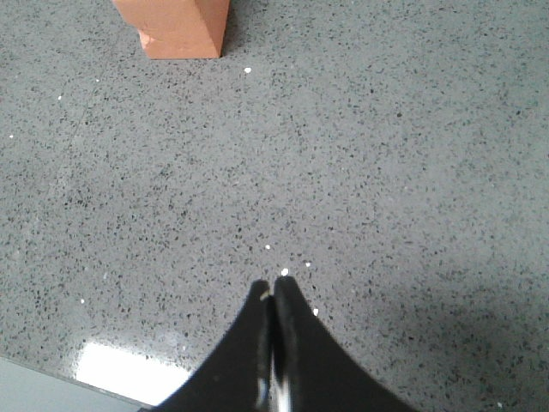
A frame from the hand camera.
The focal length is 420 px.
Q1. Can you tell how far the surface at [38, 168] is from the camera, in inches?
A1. 12.7 inches

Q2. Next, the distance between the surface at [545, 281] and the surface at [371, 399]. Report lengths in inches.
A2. 8.8 inches

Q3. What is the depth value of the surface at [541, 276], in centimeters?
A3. 23.9 centimeters

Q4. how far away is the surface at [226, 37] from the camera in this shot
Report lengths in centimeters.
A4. 34.0 centimeters

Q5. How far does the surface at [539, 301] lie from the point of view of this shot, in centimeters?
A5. 23.4 centimeters

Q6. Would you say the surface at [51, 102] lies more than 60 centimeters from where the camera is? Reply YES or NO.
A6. NO

